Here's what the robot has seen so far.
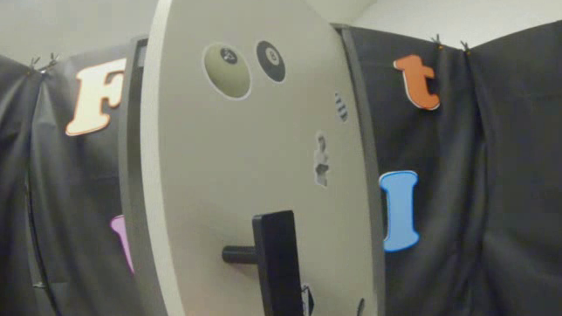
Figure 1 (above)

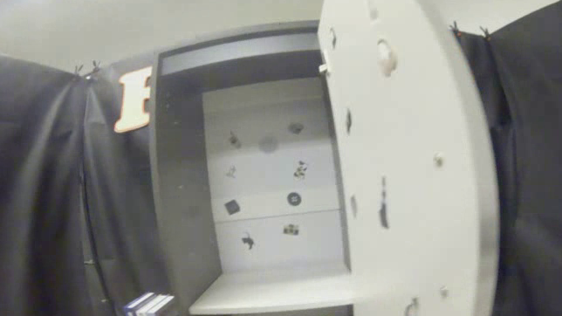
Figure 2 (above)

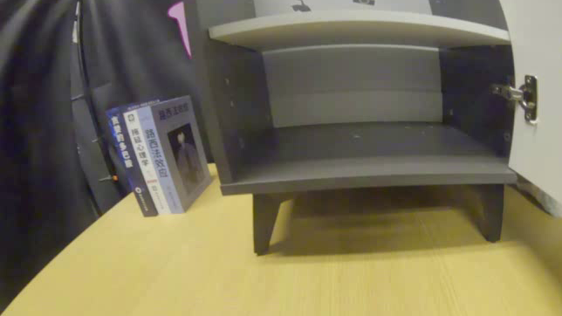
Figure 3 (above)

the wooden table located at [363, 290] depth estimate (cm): 27.2
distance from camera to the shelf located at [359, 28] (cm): 30.8
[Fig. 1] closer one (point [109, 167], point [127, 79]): point [127, 79]
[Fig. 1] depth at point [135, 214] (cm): 36.6
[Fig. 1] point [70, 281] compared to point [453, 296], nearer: point [70, 281]
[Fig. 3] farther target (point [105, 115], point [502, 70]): point [105, 115]
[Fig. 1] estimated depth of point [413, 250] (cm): 87.8
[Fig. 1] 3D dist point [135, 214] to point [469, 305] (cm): 128.8
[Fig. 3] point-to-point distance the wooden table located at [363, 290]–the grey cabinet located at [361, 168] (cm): 15.6
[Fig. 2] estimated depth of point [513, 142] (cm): 87.4
